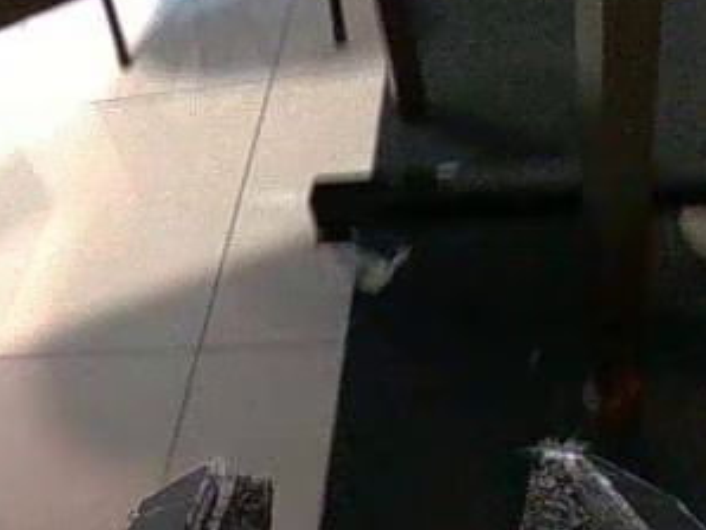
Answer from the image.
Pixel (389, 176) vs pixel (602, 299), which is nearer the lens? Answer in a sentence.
Pixel (602, 299) is the nearer one.
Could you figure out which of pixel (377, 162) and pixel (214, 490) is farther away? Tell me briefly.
Pixel (377, 162), I'd say.
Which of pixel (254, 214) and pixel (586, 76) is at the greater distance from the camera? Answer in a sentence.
Pixel (254, 214) is the farther one.
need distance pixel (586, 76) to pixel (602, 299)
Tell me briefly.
About 21.8 centimeters apart.
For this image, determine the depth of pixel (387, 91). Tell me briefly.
About 147.6 centimeters from the camera.
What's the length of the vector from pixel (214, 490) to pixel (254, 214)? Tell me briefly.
approx 125.3 centimeters
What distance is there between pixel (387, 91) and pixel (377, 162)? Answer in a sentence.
It's about 16.3 centimeters.
